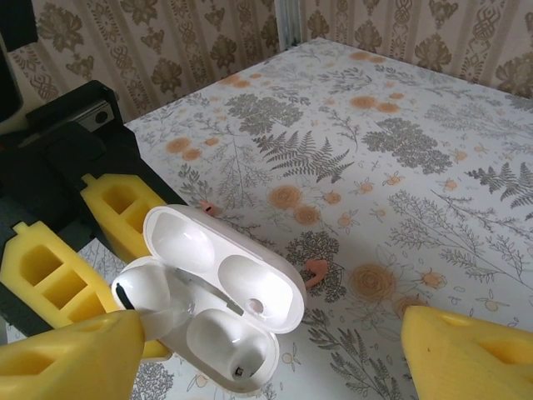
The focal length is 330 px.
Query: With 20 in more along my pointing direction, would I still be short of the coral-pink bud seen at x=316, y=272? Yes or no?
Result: No
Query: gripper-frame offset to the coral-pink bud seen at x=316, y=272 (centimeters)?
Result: 4.6 right, 12.4 down and 18.6 forward
